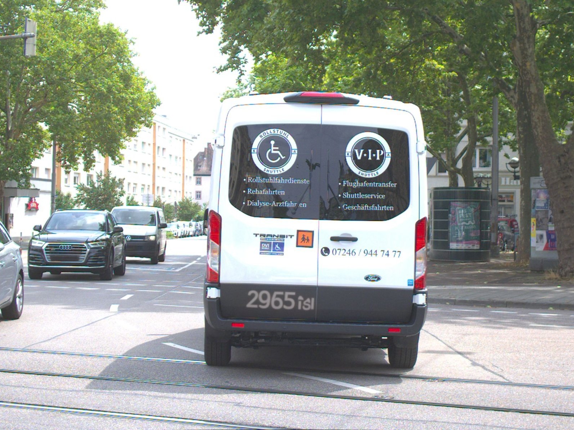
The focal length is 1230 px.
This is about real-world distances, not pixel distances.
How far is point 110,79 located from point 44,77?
12.2 ft

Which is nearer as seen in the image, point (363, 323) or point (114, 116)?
point (363, 323)

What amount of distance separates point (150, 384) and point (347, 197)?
2315 mm

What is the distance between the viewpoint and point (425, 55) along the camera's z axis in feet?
155

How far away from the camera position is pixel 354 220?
33.8 ft

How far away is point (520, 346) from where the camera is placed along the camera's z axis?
14.5 meters

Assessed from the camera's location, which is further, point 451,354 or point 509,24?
point 509,24

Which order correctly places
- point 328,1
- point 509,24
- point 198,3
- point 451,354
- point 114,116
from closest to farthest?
point 451,354, point 198,3, point 328,1, point 509,24, point 114,116

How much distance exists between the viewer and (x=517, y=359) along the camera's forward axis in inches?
516

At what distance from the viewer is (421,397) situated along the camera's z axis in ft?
32.6

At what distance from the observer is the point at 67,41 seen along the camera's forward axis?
219 feet

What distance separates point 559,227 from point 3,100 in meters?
40.7

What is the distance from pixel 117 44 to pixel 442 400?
59.9 m

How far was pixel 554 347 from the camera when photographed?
14.6 m

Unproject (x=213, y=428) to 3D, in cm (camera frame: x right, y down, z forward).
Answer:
(-51, 147, 852)

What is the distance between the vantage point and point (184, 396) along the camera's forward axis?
971 cm

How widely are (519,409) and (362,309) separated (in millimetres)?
1576

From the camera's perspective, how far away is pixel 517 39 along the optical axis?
37.3 meters

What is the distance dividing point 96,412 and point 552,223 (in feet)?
92.7

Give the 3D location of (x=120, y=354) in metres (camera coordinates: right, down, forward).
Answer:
(-1.73, 1.45, 12.82)

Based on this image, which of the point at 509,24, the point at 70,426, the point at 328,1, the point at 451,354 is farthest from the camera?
the point at 509,24

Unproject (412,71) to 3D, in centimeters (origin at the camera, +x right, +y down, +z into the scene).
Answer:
(488, -554, 4792)

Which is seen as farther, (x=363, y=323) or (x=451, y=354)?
(x=451, y=354)
